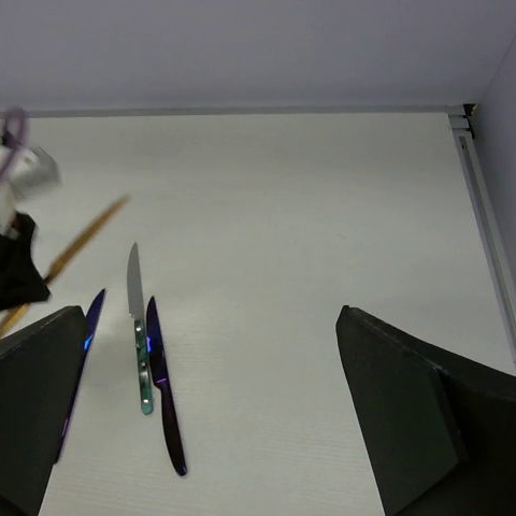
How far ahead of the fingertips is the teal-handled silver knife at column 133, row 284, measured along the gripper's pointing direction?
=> 25.8 centimetres
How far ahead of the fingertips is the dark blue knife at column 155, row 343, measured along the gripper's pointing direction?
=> 17.5 centimetres
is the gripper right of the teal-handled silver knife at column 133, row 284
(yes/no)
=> Yes
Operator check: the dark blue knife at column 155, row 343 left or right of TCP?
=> Left
